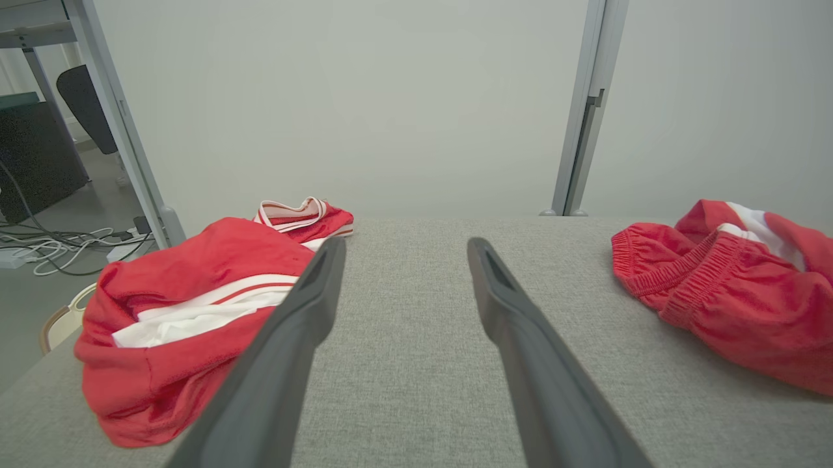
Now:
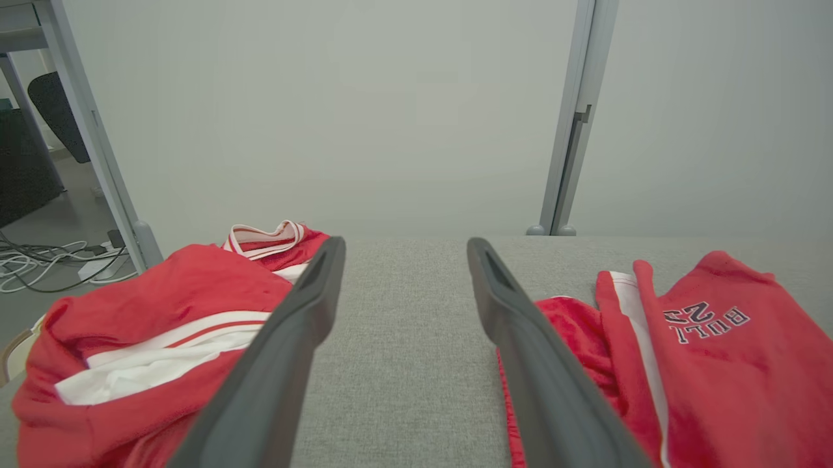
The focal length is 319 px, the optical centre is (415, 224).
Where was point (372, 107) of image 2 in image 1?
[387, 93]
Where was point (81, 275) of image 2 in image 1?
[109, 259]
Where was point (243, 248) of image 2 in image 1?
[272, 222]
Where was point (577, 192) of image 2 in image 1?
[589, 176]
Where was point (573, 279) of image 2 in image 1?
[581, 252]
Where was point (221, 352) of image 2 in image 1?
[257, 308]
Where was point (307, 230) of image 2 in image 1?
[329, 207]
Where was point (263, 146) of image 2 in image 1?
[282, 133]
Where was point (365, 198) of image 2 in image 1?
[380, 183]
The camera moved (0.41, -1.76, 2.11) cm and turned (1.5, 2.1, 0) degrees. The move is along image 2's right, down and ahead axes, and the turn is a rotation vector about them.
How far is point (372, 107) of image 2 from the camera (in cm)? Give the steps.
Match in image 1: (387, 93)
Lens distortion: small
Without the rotation = (387, 93) rotated by (-1.5, -2.1, 0) degrees = (376, 102)
Disparity in y = 102 - 107 = -5 px, too small to triangulate
Depth by eye: about 62.8 cm
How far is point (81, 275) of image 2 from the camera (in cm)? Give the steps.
Match in image 1: (109, 259)
Lens distortion: too large to triangulate
Depth by eye: about 96.5 cm
